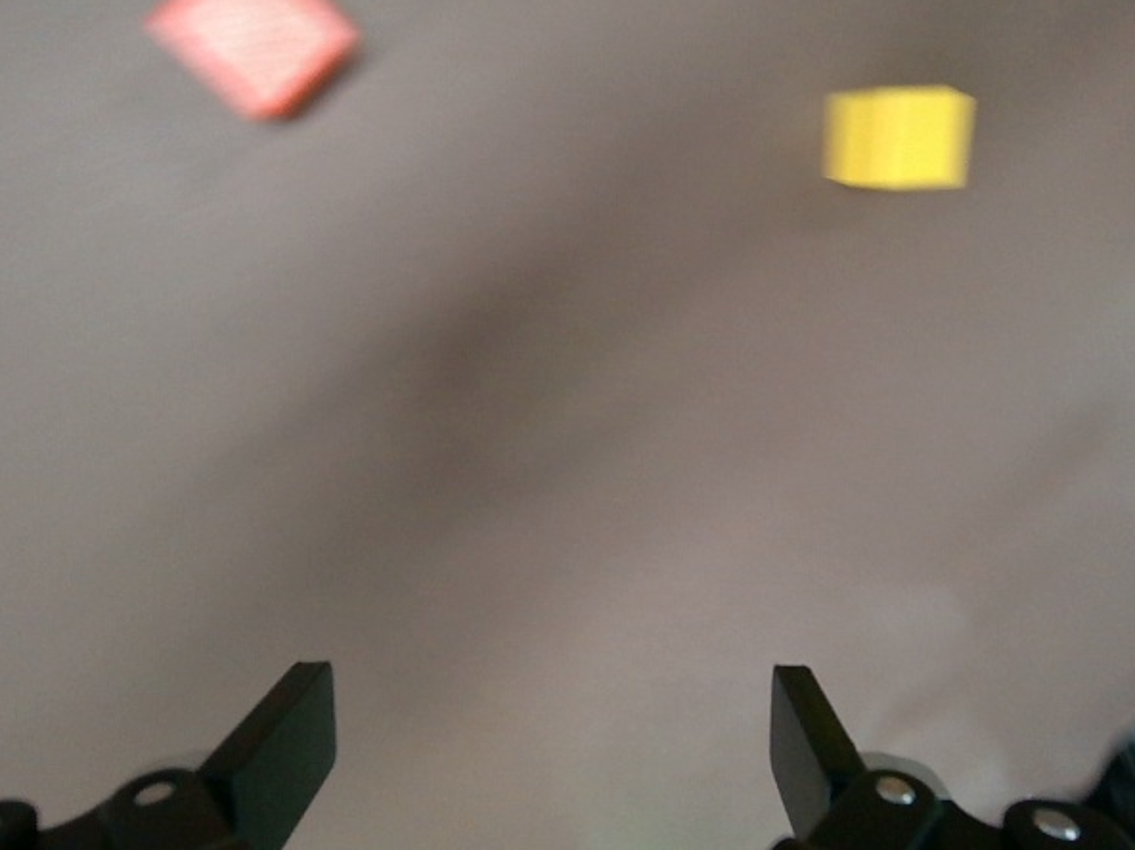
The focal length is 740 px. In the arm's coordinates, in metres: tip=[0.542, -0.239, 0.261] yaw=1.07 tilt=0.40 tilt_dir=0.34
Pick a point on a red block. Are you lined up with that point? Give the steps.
Red block: at (245, 22)
Spot straight below the gripper: (435, 356)
Offset right in the image ≈ -0.064 m
Offset up in the image ≈ 0.159 m
Image right, in the arm's axes = (cos(yaw), sin(yaw)) = (cos(1.07), sin(1.07)) = (0.480, 0.877)
Image up, in the arm's axes = (-sin(yaw), cos(yaw)) = (-0.877, 0.480)
Move = offset right × image right + offset up × image up = -0.064 × (0.480, 0.877) + 0.159 × (-0.877, 0.480) = (-0.170, 0.020) m
Target = tip + move = (0.542, -0.239) + (-0.170, 0.020) = (0.372, -0.219) m
Length of the move = √((-0.170)² + 0.020²) = 0.171 m
Lined up (within 0.02 m)? 0.171 ≥ 0.02, so no
